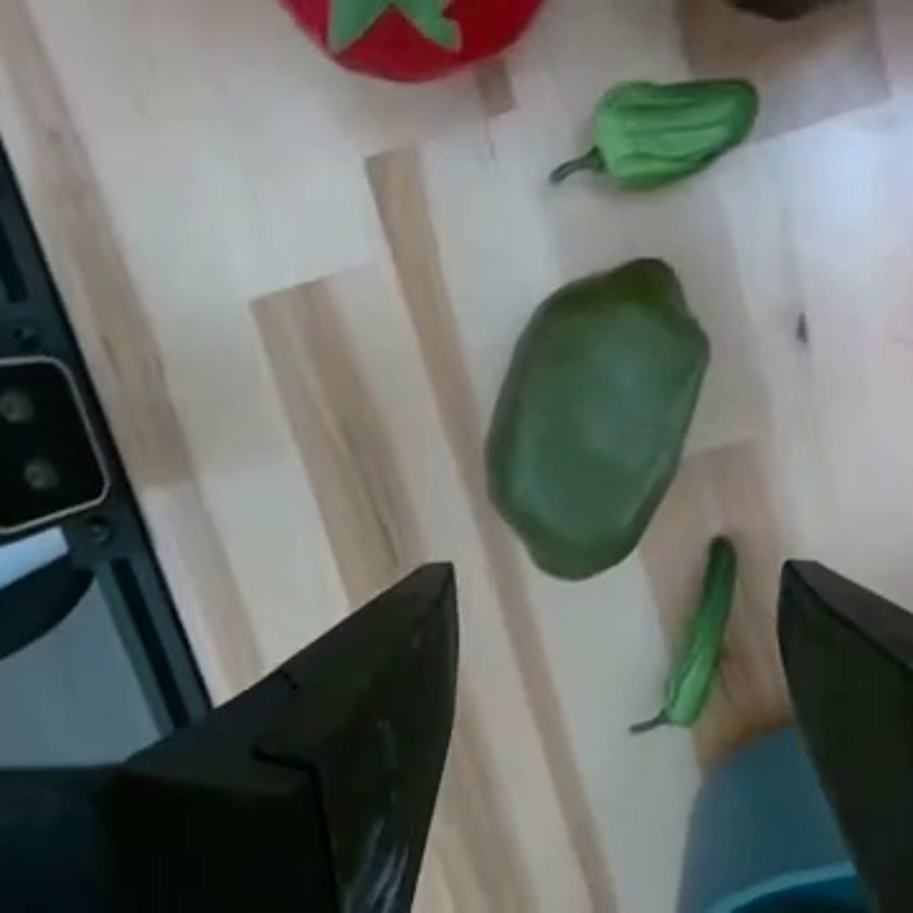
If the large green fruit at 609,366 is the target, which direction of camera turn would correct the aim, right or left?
right
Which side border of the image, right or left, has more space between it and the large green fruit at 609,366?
left
